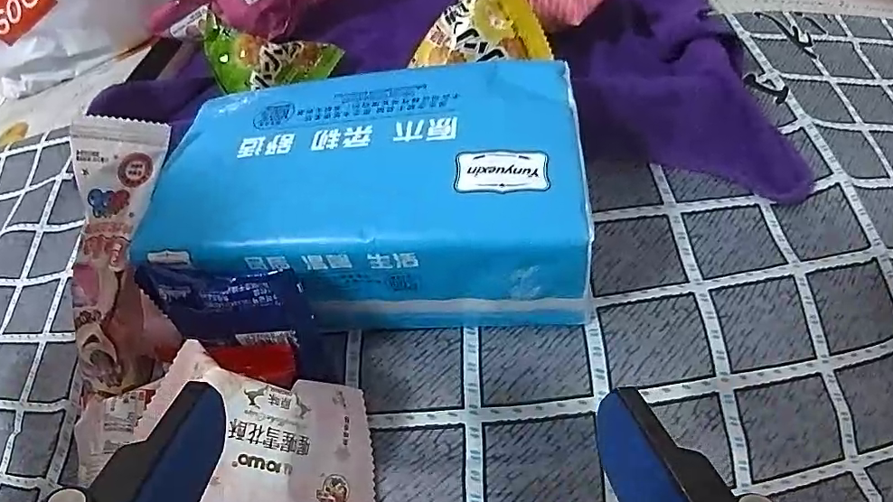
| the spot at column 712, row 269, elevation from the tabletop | 0.0 centimeters |
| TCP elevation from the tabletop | 5.0 centimeters |
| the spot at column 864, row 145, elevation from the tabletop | 0.0 centimeters |
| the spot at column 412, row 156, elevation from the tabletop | 5.7 centimeters |
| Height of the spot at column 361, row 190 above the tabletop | 5.6 centimeters |
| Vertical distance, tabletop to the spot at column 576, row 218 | 5.3 centimeters |
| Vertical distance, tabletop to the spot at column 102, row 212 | 6.1 centimeters |
